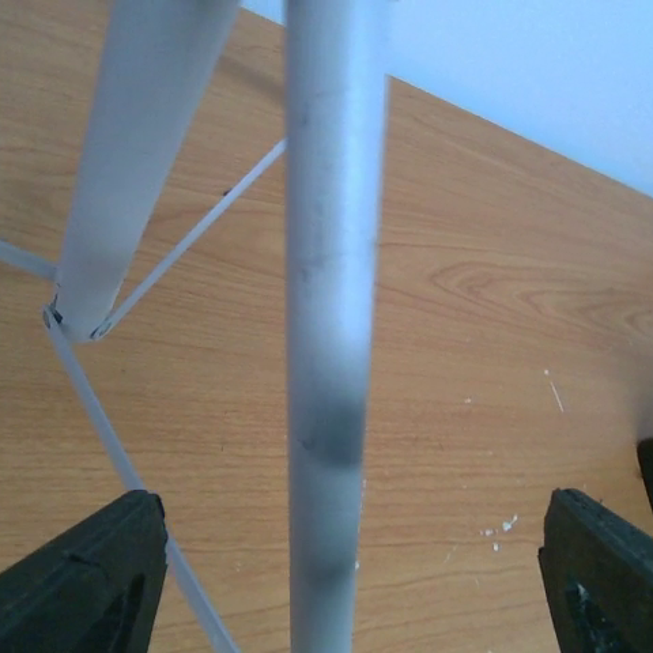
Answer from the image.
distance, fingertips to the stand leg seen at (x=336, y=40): 3.0 inches
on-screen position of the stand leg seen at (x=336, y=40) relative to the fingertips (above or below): above
